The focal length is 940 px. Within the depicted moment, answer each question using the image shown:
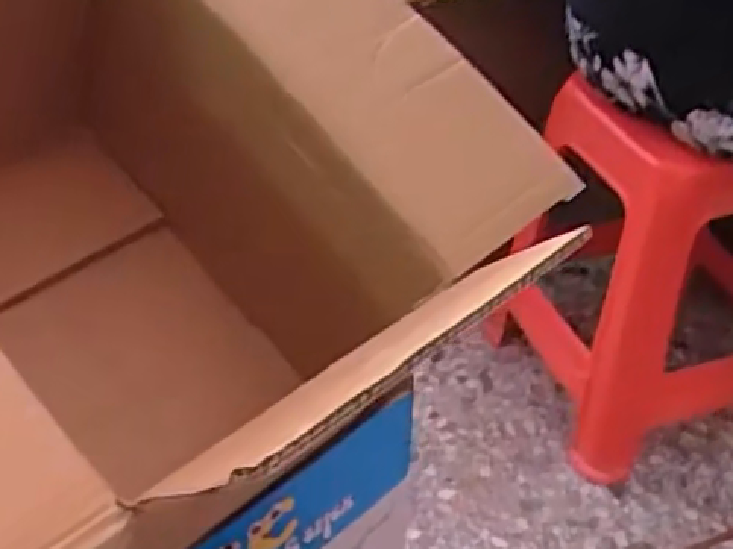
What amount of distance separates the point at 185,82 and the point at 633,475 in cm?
90.0

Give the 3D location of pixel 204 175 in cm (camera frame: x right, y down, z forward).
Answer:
(-13.7, -8.4, 79.8)

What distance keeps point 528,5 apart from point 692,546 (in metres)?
0.76

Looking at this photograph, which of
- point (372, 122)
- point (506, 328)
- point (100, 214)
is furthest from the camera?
point (506, 328)

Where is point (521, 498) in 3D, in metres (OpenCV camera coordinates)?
(0.216, 0.312, 1.303)

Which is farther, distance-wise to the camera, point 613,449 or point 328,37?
point 613,449

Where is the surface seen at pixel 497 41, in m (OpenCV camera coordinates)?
(0.189, -0.337, 1.354)

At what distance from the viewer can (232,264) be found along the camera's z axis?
86.6 centimetres

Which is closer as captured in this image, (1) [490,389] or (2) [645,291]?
(2) [645,291]

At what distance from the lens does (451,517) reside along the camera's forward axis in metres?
1.27

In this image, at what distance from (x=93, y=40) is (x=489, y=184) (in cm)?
33.2

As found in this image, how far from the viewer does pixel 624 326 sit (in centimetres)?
123.2

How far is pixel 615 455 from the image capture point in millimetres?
1314

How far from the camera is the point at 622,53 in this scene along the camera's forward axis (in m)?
1.10

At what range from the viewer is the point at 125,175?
0.84 meters

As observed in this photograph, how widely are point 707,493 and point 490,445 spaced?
313 mm

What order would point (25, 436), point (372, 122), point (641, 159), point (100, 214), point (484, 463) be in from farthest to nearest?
point (484, 463)
point (641, 159)
point (100, 214)
point (372, 122)
point (25, 436)

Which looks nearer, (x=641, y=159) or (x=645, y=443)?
(x=641, y=159)

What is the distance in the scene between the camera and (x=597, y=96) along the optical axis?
1.22m

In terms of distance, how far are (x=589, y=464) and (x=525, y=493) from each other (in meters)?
0.10

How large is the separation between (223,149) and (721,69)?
52.7 cm

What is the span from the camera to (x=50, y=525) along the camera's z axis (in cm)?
44.9

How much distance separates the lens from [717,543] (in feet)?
4.08
